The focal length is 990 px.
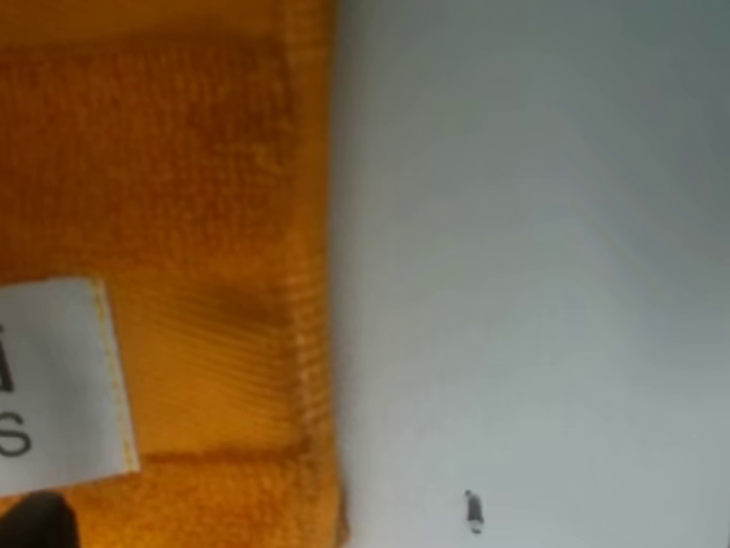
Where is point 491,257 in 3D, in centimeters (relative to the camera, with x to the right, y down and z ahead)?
(1.8, -0.2, 14.1)

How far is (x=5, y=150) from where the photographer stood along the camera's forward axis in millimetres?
124

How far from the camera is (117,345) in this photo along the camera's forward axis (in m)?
0.128

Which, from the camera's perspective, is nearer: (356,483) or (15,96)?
(15,96)

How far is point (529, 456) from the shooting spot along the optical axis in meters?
0.148

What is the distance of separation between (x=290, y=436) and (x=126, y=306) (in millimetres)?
28

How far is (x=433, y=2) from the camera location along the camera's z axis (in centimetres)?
13.3

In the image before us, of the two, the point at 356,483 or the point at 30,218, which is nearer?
the point at 30,218

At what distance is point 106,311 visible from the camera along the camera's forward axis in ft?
0.416

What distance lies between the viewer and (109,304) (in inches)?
4.99

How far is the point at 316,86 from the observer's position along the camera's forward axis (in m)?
0.129

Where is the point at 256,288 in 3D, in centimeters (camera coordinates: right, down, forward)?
(-1.4, 0.2, 13.0)

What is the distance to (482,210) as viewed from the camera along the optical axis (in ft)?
0.459

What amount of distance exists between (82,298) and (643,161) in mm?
79

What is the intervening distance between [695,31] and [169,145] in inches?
2.85

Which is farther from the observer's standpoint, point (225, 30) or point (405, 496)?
point (405, 496)

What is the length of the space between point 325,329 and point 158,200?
2.9 cm

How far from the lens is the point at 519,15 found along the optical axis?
0.441ft

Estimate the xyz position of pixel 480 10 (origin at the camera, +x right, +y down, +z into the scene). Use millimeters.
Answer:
(16, -35, 134)

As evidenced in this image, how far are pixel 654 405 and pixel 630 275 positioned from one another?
0.067 ft
